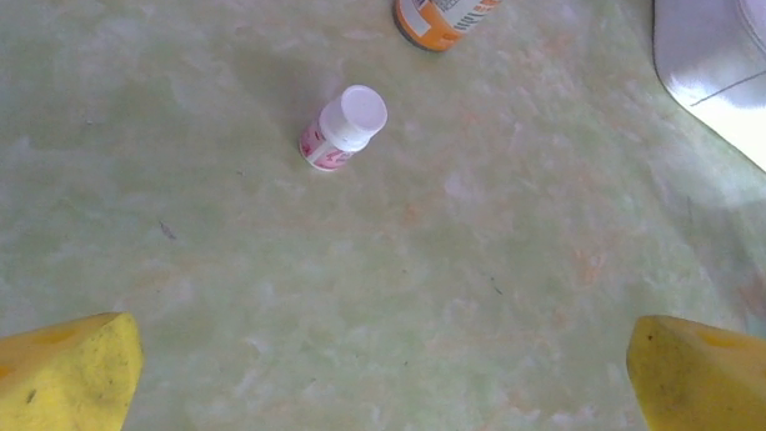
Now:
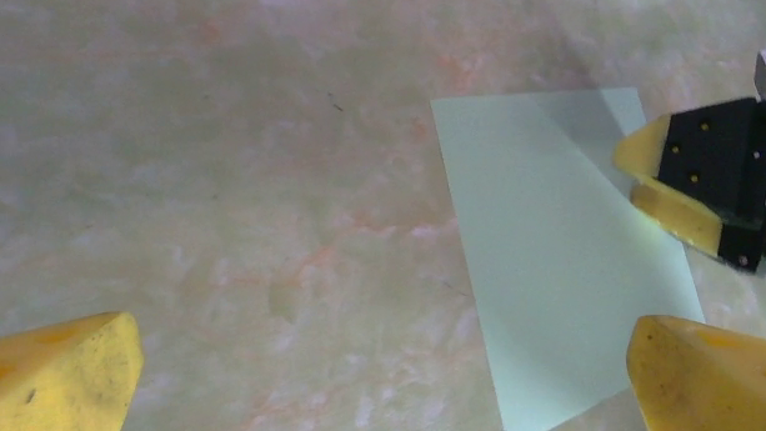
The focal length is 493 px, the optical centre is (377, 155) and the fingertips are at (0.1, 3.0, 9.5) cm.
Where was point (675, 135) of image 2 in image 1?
out of view
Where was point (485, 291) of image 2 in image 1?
out of view
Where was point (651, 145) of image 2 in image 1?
out of view
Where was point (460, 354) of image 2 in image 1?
out of view
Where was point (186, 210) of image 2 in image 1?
[385, 373]
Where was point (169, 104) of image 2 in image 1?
[378, 274]
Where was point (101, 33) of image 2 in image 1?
[337, 208]
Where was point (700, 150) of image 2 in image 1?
out of view
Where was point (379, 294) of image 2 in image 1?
out of view
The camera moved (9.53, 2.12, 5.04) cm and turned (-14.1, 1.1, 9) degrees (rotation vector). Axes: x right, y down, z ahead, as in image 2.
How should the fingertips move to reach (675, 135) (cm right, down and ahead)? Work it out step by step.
In image 1: out of view, so can't triangulate
Depth ≈ 25.1 cm
Right of the camera ≈ 15.4 cm
Down from the camera ≈ -1.0 cm
From the fingertips = (right, down, depth) − fingertips = (15.4, -1.0, 25.1) − (0.1, 3.0, 9.5) = (15.3, -4.0, 15.6) cm
Would the fingertips close on that exact spot? no
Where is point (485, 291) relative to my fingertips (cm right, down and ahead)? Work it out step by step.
In image 1: out of view, so can't triangulate
Depth ≈ 27.6 cm
Right of the camera = (x − centre x) × depth ÷ focal length = (485 − 377) × 27.6 ÷ 493 = 6.0 cm
Down from the camera = (y − centre y) × depth ÷ focal length = (291 − 155) × 27.6 ÷ 493 = 7.6 cm
From the fingertips = (right, down, depth) − fingertips = (6.0, 7.6, 27.6) − (0.1, 3.0, 9.5) = (5.9, 4.6, 18.1) cm
Would the fingertips close on that exact spot? no
